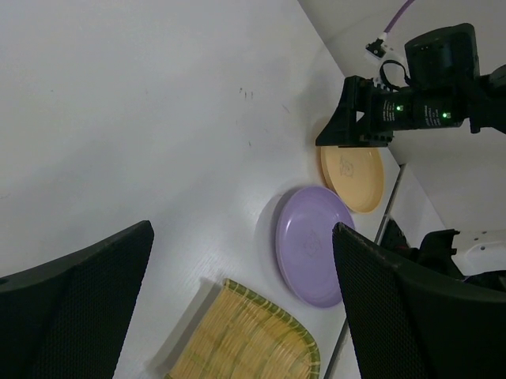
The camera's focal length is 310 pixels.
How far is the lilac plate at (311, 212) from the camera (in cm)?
51.3
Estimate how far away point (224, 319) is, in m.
0.372
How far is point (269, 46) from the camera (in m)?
0.552
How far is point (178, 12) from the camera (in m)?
0.442
